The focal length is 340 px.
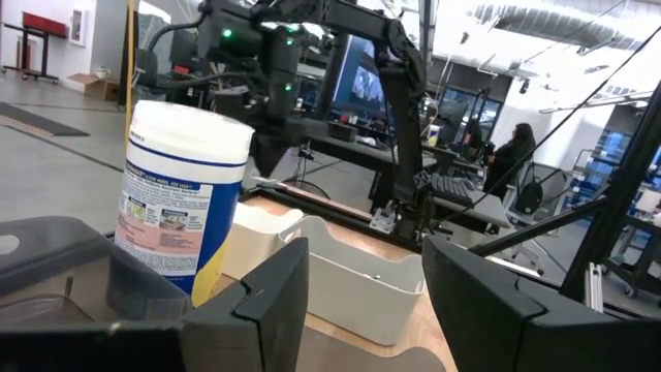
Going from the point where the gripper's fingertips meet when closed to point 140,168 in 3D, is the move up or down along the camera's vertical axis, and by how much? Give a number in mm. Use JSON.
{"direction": "up", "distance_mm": 37}

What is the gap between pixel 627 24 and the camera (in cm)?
388.1

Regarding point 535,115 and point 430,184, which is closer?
point 430,184

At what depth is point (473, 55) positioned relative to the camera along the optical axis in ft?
16.288

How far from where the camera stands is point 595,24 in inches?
155.87

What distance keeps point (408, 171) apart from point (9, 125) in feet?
13.342

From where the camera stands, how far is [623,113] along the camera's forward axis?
177.46 inches

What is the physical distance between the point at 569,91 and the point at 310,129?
565.2 centimetres

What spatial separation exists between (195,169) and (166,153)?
0.087 ft

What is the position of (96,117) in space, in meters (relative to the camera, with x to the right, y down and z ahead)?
(-3.015, -0.917, 4.214)

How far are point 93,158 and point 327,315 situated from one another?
10.898ft

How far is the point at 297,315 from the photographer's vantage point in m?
0.087

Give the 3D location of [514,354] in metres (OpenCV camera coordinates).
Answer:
(0.034, 0.031, 0.061)

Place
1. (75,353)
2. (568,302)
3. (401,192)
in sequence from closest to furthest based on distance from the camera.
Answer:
(75,353)
(568,302)
(401,192)

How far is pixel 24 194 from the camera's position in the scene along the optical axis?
6.859ft

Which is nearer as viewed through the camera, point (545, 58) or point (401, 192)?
point (401, 192)

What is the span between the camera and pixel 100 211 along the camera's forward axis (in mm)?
2176

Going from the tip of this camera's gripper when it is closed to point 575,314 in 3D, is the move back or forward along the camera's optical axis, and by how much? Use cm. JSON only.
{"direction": "back", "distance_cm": 5.1}

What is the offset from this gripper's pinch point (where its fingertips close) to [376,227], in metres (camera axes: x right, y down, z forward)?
(0.091, 0.072, 0.680)

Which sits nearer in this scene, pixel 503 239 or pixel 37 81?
pixel 503 239

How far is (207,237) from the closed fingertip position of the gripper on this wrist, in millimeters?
250

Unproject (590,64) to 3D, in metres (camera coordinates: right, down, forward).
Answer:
(3.592, -1.744, 4.623)

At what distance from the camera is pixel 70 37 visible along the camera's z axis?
14.964 ft

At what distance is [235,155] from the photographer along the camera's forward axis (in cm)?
30.9

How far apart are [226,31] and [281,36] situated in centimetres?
6.9

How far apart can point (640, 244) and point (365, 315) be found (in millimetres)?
3768

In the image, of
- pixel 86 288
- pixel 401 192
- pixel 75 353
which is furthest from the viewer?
pixel 401 192
